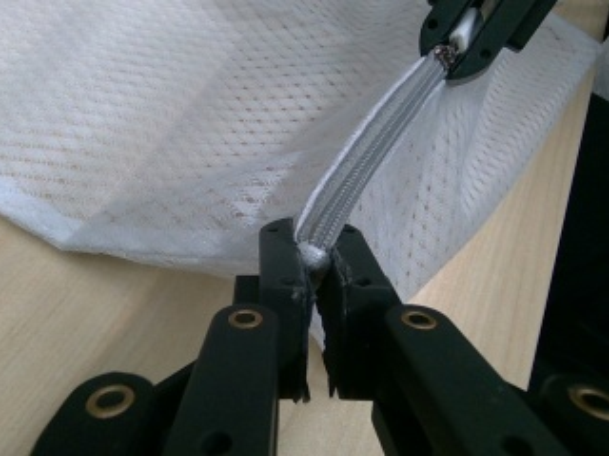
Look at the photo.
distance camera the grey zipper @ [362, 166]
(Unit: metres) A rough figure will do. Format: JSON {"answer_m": 0.10}
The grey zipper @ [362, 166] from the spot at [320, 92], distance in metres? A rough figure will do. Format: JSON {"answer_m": 0.10}
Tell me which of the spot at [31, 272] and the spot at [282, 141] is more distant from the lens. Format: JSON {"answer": "spot at [282, 141]"}
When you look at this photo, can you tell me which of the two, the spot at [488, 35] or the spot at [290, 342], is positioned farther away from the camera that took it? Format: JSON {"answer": "spot at [488, 35]"}
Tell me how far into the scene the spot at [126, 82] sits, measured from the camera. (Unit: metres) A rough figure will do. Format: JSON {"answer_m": 0.17}
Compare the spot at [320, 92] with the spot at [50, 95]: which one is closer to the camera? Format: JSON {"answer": "spot at [50, 95]"}
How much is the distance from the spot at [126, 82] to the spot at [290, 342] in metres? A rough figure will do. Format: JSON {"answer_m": 0.14}
